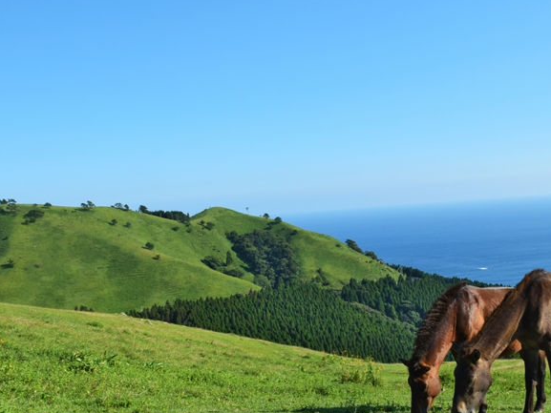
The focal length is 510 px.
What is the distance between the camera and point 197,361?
86.5 feet

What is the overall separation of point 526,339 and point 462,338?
1.95 metres

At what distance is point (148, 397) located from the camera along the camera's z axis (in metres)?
16.7

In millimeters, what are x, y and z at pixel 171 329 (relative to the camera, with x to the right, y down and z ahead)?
(-8685, 10401, 42762)

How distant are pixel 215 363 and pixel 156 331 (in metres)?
13.9

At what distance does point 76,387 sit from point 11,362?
4117 mm

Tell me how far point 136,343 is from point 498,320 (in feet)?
69.8

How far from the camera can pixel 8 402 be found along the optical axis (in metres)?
14.4

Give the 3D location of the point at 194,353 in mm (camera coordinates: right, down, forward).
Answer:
(-4595, 8420, 28920)

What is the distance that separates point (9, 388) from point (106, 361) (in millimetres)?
5765

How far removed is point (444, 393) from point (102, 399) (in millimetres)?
12288

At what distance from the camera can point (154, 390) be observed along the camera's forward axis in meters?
17.9

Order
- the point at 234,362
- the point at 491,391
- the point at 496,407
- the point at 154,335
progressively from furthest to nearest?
the point at 154,335, the point at 234,362, the point at 491,391, the point at 496,407

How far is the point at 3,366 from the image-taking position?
18.4 m

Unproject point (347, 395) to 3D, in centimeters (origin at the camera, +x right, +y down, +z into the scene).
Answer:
(277, 731, 1924)

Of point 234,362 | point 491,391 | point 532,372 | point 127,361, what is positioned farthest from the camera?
point 234,362

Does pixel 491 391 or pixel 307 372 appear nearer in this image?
pixel 491 391

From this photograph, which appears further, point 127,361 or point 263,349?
point 263,349

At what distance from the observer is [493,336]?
469 inches

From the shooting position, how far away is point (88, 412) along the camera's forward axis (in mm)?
14215

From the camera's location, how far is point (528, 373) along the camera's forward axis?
40.4 ft

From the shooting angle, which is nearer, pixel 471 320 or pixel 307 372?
pixel 471 320

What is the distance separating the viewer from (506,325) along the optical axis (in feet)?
39.0
